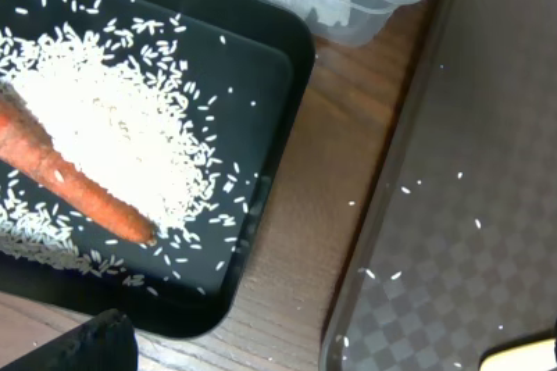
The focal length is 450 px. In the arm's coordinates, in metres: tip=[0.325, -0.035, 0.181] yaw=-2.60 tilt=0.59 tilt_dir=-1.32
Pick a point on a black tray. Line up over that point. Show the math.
Black tray: at (260, 61)
Going straight down, the gripper lands at: (281, 258)
Error right in the image ≈ -0.017 m
Error up in the image ≈ 0.123 m
Image right, in the arm's axes = (cos(yaw), sin(yaw)) = (cos(-2.60), sin(-2.60)) = (-0.857, -0.516)
Image up, in the arm's axes = (-sin(yaw), cos(yaw)) = (0.516, -0.857)
Move = error right * image right + error up * image up = -0.017 * (-0.857, -0.516) + 0.123 * (0.516, -0.857) = (0.078, -0.097) m
New position = tip + move = (0.325, -0.035) + (0.078, -0.097) = (0.403, -0.132) m
Distance to move = sqrt(0.078^2 + (-0.097)^2) = 0.124 m
Lined up to begin with (within 0.02 m)? 0.124 >= 0.02, so no
